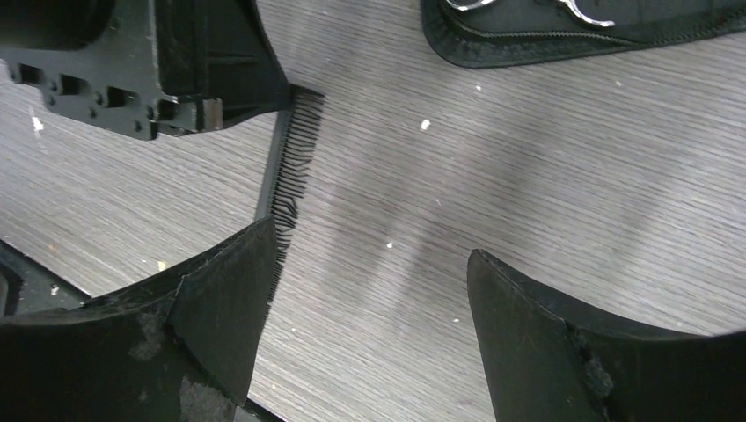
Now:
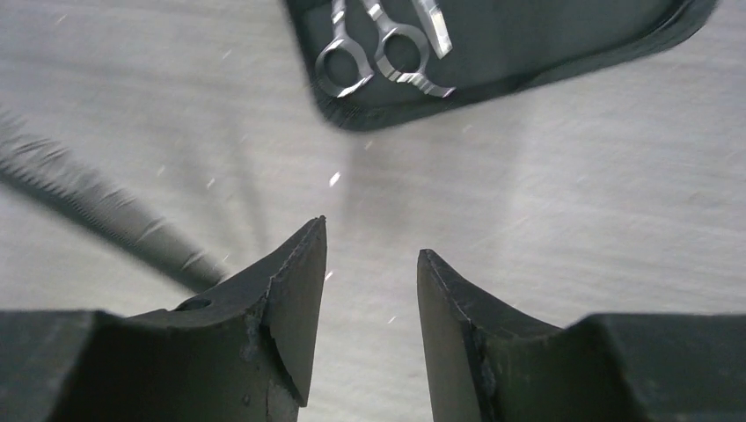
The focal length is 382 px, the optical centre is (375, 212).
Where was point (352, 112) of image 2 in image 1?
[464, 40]
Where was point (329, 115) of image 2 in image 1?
[439, 38]
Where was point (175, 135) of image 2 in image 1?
hidden
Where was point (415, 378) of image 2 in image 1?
[468, 405]
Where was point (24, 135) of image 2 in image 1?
hidden
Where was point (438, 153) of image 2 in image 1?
[569, 112]
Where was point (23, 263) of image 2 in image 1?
[82, 166]
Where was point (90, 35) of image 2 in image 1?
out of view
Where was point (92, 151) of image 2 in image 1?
hidden
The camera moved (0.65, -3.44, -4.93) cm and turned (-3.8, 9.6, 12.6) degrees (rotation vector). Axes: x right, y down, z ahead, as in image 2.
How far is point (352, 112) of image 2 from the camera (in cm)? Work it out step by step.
Match in image 1: (464, 40)
Lens distortion: small
With the camera's turn undone = (464, 40) rotated by (3.8, -9.6, -12.6) degrees = (358, 3)
Disparity in y = 3 - 112 = -109 px
Pixels from centre = 3 - 212 = -209 px
Depth = (focal length * move down - pixels from centre * move ahead) / disparity = (382 * (-3.44) - (-209) * (-4.93)) / (-109) = (-1314.08 - 1030.37) / (-109) = -2344.45 / (-109) = 21.5 cm
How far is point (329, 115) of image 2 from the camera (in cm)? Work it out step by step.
Match in image 1: (439, 38)
Lens distortion: small
With the camera's turn undone = (439, 38) rotated by (3.8, -9.6, -12.6) degrees = (333, 5)
Disparity in y = 5 - 115 = -110 px
Pixels from centre = 5 - 212 = -207 px
Depth = (focal length * move down - pixels from centre * move ahead) / disparity = (382 * (-3.44) - (-207) * (-4.93)) / (-110) = (-1314.08 - 1020.51) / (-110) = -2334.59 / (-110) = 21.2 cm
